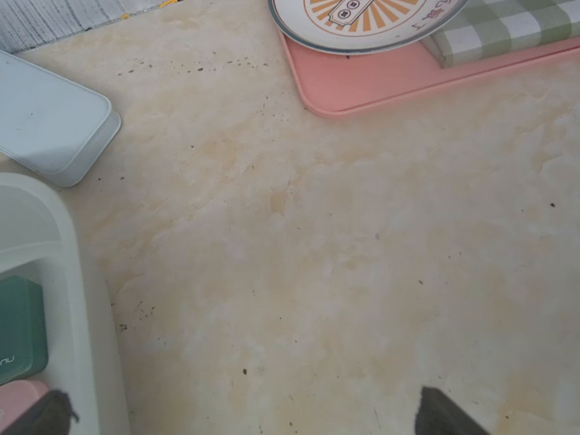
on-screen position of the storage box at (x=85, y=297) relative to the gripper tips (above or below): Above.
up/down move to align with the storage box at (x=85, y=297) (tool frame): Down: 4.6 cm.
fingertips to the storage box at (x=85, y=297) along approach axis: 8.4 cm.
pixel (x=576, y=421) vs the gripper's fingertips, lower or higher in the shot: Lower.
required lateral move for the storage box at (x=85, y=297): Left.
